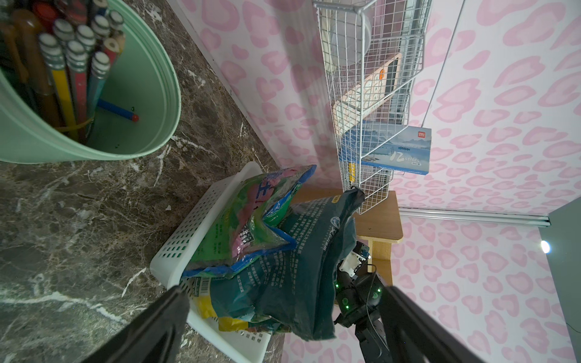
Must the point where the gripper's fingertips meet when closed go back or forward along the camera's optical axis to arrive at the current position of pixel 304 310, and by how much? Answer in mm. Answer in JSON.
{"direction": "forward", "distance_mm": 115}

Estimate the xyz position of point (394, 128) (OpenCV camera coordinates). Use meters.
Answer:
(0.250, -0.112, 0.459)

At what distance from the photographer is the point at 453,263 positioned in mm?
837

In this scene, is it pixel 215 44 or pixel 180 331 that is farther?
pixel 215 44

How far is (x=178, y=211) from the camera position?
0.365 meters

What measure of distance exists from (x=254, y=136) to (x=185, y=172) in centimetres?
25.8

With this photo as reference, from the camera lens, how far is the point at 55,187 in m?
0.221

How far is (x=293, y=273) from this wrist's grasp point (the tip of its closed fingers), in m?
0.159

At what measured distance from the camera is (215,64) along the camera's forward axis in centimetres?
46.7

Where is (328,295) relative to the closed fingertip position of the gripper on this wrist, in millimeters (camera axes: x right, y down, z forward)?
(44, 56, 107)

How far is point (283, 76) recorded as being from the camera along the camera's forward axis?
47.2 centimetres

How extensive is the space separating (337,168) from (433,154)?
298mm

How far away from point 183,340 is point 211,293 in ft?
0.451

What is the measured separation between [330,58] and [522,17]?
0.317m

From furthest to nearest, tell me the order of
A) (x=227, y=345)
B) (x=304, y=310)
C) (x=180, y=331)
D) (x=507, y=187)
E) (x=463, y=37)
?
(x=507, y=187) → (x=463, y=37) → (x=227, y=345) → (x=304, y=310) → (x=180, y=331)

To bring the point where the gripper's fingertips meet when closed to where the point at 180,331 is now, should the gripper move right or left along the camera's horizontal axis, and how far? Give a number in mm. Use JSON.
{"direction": "left", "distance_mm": 45}

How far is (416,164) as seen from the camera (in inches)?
16.76

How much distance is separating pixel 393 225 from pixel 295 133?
1.275 ft

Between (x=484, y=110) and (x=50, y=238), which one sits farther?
(x=484, y=110)

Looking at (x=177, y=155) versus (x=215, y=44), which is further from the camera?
(x=215, y=44)

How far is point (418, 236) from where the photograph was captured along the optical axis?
0.920 metres

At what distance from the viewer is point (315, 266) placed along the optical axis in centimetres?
23.0

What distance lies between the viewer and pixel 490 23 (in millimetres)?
323

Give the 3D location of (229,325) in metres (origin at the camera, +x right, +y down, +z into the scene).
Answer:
(-0.112, 0.275, 0.414)

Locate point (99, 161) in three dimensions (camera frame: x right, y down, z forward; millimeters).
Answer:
(-234, -23, 257)

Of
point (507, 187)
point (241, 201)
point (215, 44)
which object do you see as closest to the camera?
point (241, 201)

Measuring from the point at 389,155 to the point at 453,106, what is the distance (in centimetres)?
19.7
